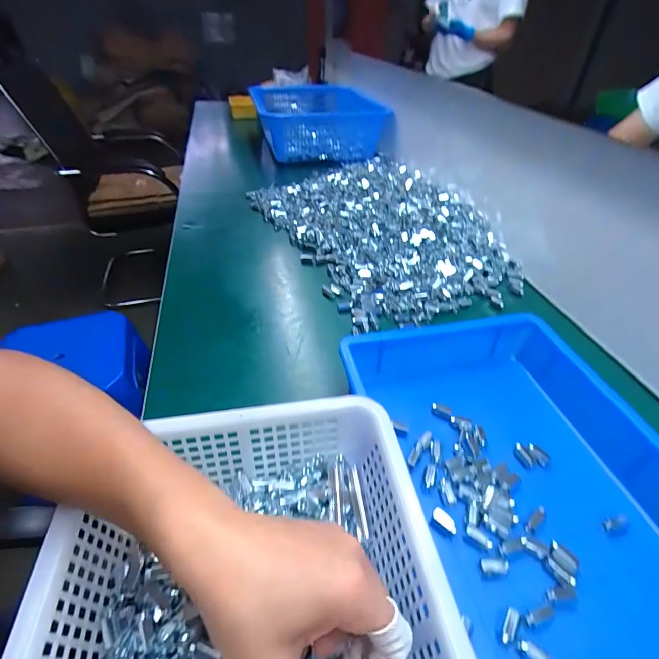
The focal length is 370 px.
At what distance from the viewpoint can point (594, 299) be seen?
1.895 feet

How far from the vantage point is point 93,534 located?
254mm

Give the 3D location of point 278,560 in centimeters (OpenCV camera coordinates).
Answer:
(-2.6, 11.7, 19.0)

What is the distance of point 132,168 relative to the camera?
4.636 feet

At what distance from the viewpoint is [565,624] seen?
26.9cm

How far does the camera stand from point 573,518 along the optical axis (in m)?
0.323

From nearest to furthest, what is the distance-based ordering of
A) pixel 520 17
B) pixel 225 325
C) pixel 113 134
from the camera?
pixel 225 325 → pixel 520 17 → pixel 113 134

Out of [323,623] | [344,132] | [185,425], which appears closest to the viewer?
[323,623]

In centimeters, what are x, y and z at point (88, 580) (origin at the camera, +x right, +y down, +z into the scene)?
(-15.4, 16.1, 23.9)

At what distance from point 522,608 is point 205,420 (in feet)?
0.898

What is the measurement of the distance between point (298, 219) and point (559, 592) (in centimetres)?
65.8

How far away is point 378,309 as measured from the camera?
53.9cm

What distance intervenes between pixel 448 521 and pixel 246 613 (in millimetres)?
200

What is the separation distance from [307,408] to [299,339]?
200 millimetres

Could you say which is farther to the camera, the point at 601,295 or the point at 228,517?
the point at 601,295

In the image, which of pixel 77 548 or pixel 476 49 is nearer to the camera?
pixel 77 548

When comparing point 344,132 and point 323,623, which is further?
point 344,132

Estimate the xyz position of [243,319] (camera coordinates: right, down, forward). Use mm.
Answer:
(-120, -14, 524)

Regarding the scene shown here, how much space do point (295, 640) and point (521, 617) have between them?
185 millimetres

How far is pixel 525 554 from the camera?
299 mm

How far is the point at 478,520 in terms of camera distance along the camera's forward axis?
316mm

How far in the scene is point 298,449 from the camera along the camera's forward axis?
0.324m

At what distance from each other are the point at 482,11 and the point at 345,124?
1061 millimetres
